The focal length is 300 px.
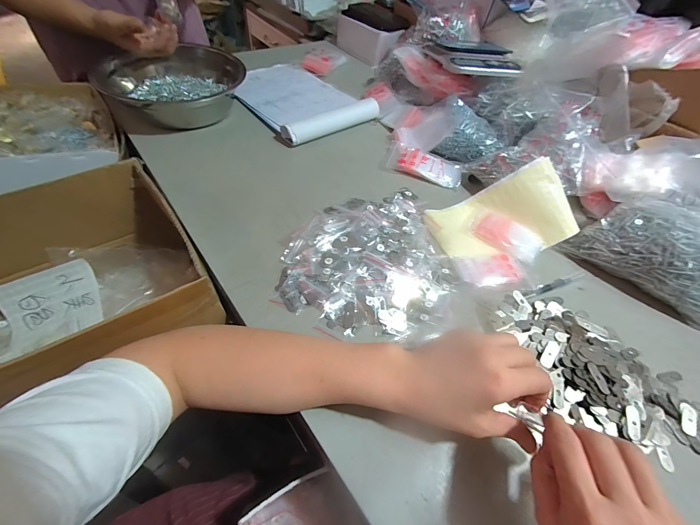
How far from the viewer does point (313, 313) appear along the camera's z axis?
0.36 meters

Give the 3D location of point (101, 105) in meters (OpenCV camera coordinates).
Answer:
(-0.483, -0.305, 0.583)

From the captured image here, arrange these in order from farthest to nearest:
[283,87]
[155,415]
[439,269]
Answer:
[283,87], [439,269], [155,415]

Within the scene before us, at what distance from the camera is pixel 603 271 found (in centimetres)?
45.0

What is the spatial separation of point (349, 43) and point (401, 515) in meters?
1.01

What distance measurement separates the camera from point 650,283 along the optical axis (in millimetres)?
412

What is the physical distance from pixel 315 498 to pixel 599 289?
48.3 centimetres

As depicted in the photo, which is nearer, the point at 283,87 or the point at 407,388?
the point at 407,388

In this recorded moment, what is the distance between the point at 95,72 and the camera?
49.2cm

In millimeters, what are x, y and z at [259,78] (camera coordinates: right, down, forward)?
(-212, -429, 698)

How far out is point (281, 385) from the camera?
0.27 meters

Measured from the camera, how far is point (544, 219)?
0.47m

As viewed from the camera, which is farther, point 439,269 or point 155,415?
point 439,269

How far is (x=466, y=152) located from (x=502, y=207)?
0.14m

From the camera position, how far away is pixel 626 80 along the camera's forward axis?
1.672ft

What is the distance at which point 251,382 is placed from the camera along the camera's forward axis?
0.27m

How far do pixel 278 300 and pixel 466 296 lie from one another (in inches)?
9.55

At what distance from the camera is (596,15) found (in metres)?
0.60

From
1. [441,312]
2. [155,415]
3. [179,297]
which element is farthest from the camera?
[441,312]

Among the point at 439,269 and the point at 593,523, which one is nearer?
the point at 593,523

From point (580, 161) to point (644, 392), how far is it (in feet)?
1.18

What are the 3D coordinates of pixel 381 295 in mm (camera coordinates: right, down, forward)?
(38, 41, 371)

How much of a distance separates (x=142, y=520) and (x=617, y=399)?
1.872 ft
